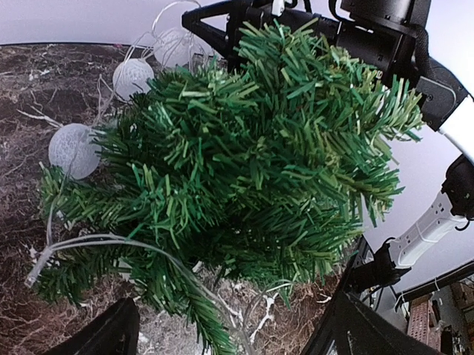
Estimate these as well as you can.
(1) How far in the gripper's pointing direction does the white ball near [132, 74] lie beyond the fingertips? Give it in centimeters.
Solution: ~21.3 centimeters
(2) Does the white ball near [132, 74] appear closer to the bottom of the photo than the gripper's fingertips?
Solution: no
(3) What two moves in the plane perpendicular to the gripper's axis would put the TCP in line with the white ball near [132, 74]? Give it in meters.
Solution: 0.113 meters left / 0.091 meters up
